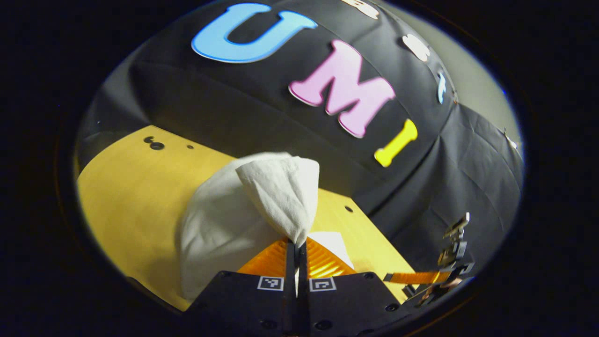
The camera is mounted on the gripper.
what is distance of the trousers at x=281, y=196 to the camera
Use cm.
12.0 cm
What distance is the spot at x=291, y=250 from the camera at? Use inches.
3.9 in
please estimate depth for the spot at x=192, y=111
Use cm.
37.0 cm
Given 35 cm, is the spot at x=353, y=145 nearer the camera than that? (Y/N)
N
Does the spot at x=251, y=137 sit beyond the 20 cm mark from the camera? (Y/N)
Y
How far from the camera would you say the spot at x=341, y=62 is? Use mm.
365 mm
